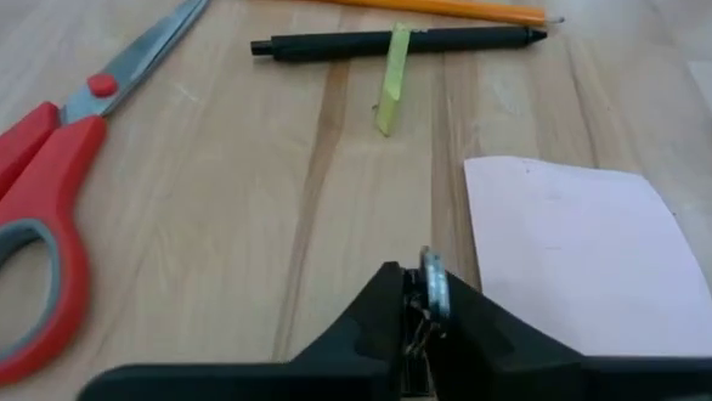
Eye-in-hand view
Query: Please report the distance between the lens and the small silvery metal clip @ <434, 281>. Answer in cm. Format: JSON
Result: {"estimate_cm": 9}
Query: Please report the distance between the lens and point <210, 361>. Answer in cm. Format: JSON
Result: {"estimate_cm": 11}
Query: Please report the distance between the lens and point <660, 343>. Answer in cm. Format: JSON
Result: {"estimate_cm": 11}
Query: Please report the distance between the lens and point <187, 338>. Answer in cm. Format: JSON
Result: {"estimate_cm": 12}
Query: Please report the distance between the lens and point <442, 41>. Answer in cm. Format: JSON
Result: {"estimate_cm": 19}
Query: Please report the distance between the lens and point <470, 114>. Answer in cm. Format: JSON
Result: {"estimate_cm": 17}
